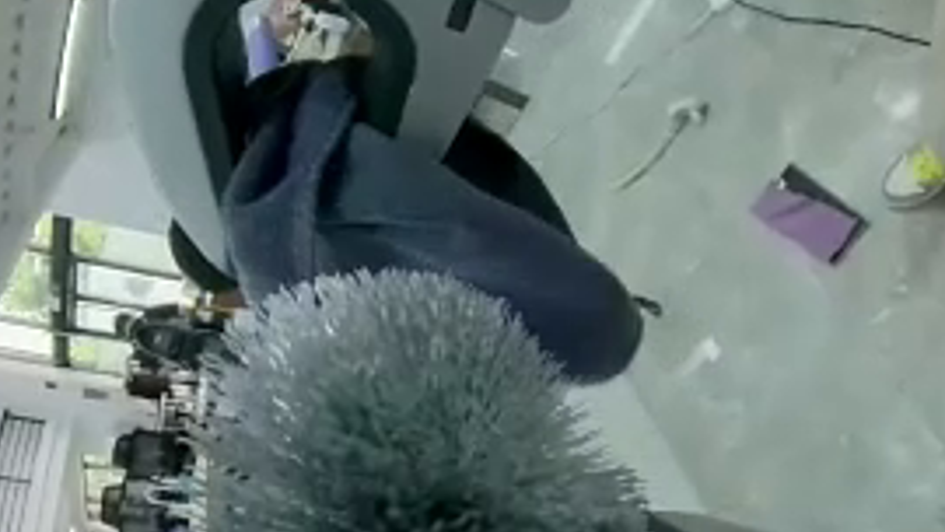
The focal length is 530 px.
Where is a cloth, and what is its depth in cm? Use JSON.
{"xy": [327, 197], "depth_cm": 13.4}
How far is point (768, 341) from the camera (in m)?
1.156
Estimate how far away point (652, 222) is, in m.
1.519
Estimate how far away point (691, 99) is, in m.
1.460
